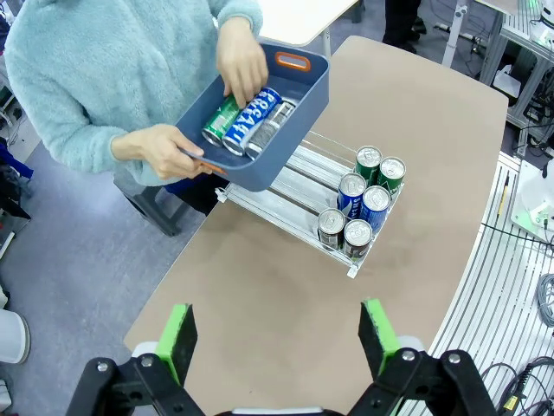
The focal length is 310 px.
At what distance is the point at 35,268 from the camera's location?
6.022ft

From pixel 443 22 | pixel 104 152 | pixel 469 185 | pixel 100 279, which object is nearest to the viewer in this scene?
pixel 104 152

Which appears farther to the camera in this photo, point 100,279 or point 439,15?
point 439,15

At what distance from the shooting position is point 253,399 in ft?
1.85

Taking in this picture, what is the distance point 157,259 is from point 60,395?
3.957ft

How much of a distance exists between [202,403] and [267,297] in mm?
284

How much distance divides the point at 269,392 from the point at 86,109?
700mm

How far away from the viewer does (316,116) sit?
0.57 meters

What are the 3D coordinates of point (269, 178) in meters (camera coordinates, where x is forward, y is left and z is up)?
(0.525, 0.014, 0.055)

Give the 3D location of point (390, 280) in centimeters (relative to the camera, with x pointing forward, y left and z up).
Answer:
(62.6, -24.1, -14.9)

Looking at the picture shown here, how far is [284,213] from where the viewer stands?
2.367 ft

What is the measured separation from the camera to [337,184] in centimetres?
73.0

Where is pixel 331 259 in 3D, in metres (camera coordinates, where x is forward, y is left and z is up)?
(0.667, -0.116, -0.107)

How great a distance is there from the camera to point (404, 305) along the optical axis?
1.966 ft

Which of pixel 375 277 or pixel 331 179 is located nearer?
pixel 375 277

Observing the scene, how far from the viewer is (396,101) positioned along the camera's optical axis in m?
0.81

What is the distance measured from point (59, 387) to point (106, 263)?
953 mm

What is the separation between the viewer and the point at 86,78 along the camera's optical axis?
483mm

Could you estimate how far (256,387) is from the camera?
57.5cm

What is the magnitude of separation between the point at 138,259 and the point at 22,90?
4.818 ft

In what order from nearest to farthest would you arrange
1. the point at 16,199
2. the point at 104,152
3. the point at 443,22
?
1. the point at 104,152
2. the point at 16,199
3. the point at 443,22

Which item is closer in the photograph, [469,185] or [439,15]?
[469,185]

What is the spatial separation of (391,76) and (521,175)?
53.4 centimetres
